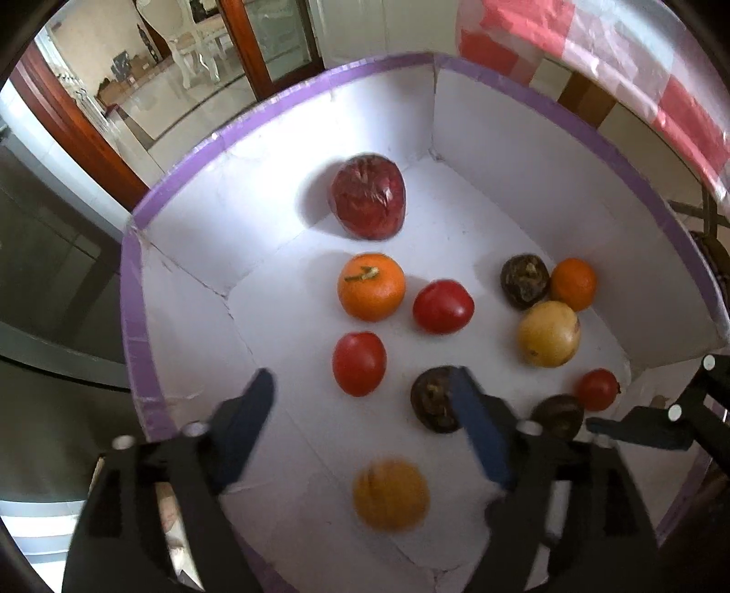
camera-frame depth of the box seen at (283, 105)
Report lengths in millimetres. Approximately 134 millimetres
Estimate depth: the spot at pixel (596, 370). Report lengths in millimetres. Approximately 145 millimetres
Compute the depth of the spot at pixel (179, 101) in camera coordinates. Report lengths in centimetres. Approximately 131.2 centimetres
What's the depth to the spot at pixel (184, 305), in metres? Approximately 0.142 metres
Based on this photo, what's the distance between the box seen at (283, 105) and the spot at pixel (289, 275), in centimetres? Approximately 12.5 centimetres
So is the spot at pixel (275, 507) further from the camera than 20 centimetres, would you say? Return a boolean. False
